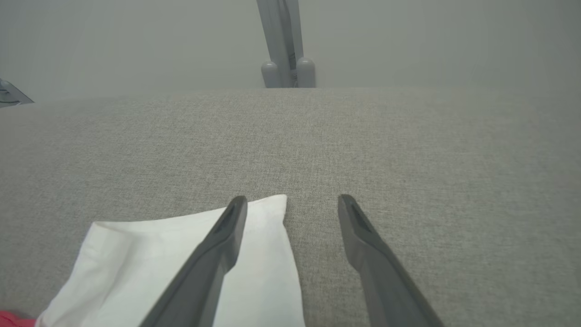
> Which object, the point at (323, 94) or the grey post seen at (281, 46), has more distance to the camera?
the grey post seen at (281, 46)
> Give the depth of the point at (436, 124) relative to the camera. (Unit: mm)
roughly 183 mm
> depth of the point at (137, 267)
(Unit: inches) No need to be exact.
roughly 5 in
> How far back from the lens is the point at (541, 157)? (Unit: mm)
roughly 153 mm
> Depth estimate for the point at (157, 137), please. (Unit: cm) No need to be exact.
roughly 21 cm
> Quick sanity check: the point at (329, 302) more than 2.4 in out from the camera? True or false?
true
